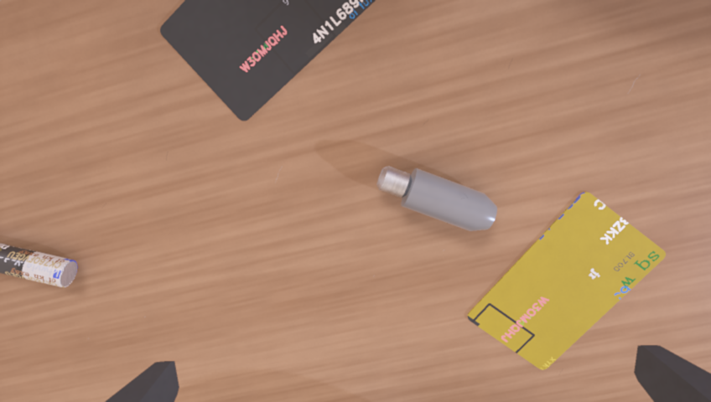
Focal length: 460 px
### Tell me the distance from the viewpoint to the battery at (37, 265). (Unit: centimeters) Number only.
22.5

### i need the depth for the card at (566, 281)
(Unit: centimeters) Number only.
22.6

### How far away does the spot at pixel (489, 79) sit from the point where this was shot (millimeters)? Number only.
200

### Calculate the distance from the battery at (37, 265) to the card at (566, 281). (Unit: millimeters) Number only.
262

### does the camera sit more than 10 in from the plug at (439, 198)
Nope

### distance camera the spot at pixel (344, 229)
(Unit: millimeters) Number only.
225

